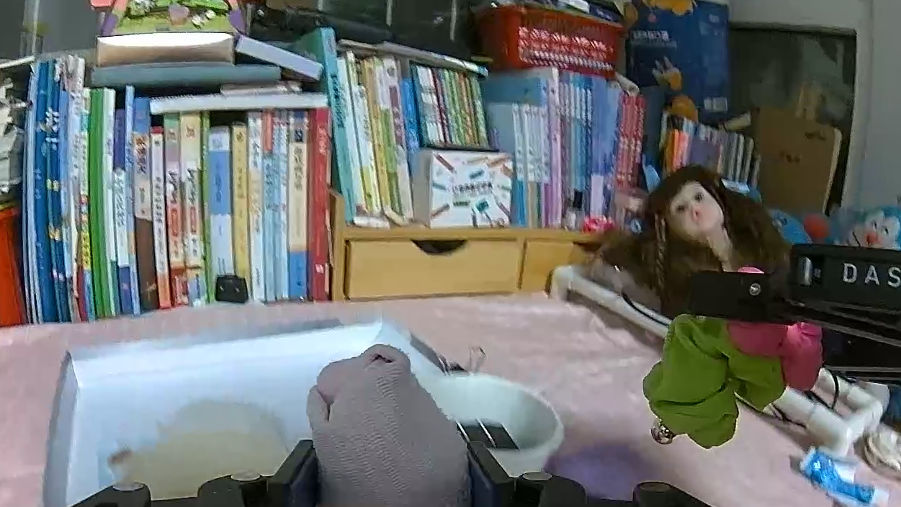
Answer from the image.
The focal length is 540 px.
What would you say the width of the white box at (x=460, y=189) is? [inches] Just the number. 5.1
